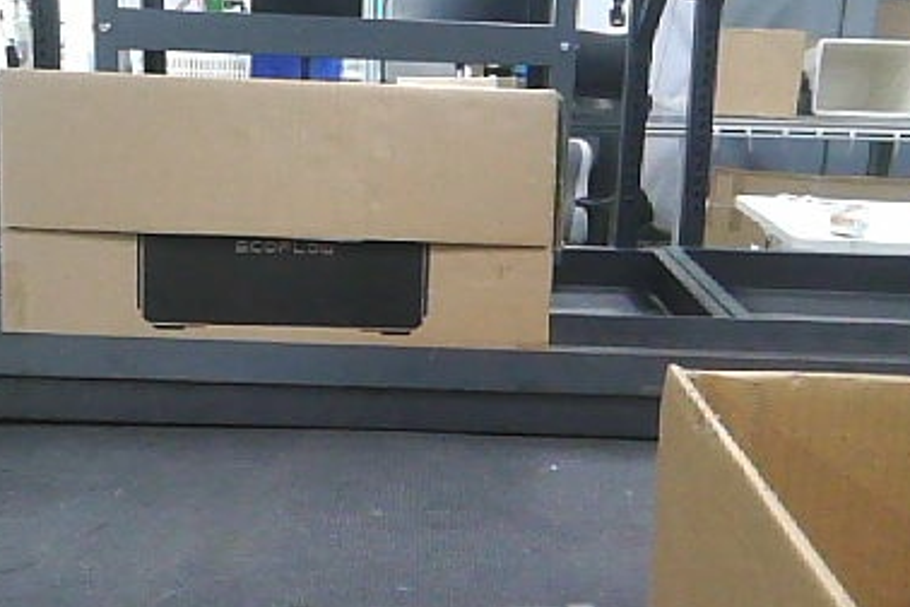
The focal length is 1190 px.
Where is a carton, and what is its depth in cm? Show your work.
Pixel: (181, 208)
Edge pixels: (3, 200), (552, 222)
Span in the image = √((552 - 3)² + (222 - 200)²) = 549 px
Real span ≈ 44.6 cm
Depth = focal length · real span / span in the image = 1190 · 44.6 / 549 = 96.7 cm
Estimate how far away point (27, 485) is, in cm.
89.3
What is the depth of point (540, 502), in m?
0.889
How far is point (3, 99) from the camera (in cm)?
94.3
